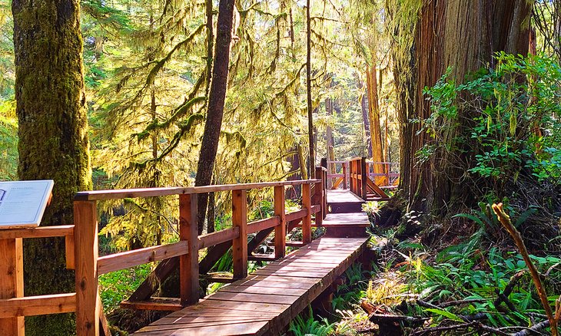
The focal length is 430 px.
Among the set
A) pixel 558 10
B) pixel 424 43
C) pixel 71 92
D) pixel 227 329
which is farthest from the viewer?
pixel 424 43

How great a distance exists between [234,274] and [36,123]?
2700 millimetres

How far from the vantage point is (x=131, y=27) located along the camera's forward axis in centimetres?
996

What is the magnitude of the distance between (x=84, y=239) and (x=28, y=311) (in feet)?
2.01

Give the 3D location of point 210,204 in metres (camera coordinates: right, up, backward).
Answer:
(-1.31, -0.69, -8.00)

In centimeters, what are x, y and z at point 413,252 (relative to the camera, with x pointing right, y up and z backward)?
(192, -123, -616)

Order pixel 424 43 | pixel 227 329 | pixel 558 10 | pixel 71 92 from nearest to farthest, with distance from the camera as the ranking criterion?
1. pixel 227 329
2. pixel 71 92
3. pixel 558 10
4. pixel 424 43

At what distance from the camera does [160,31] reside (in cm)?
980

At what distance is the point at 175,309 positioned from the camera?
13.6ft

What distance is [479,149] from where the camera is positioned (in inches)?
238

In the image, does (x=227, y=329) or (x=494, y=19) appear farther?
(x=494, y=19)

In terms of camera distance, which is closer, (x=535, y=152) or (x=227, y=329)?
(x=227, y=329)

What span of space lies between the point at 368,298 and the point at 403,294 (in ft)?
2.07

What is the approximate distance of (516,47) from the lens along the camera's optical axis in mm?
6359

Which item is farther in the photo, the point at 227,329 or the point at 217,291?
the point at 217,291

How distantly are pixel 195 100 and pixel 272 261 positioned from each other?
375cm

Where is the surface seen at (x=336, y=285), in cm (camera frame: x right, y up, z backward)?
(83, -172, -621)

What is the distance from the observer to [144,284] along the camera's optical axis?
455cm

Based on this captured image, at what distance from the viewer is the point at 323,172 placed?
32.0ft

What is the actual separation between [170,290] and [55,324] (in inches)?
60.4

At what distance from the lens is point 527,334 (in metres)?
2.77

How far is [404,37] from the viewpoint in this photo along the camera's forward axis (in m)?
7.92

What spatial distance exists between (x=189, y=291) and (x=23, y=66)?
2.63 metres
